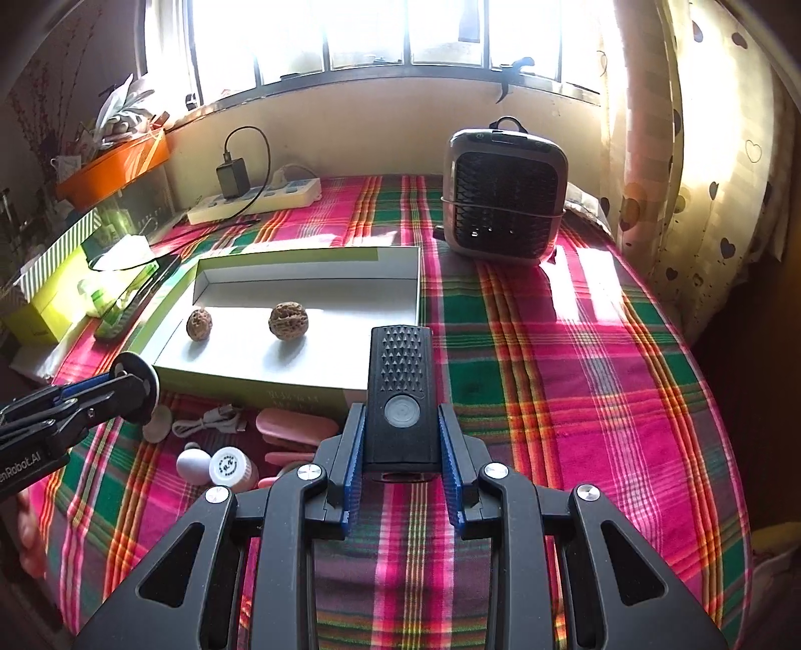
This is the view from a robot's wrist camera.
> How far does the round button near (x=402, y=412) lie from the point of view of this shot? No need to be exact.
Close to 4in.
> I'm wondering how far the small white bottle near (x=228, y=468) is from the pink clip near (x=296, y=425). No need to be exact.
roughly 2in
> Could you estimate how far the pink clip near (x=296, y=425) is from the camera? No need to be exact.
I'd say 6in.
> Depth reading at the small fan heater near (x=503, y=195)? No need to be exact.
Somewhere near 10in.
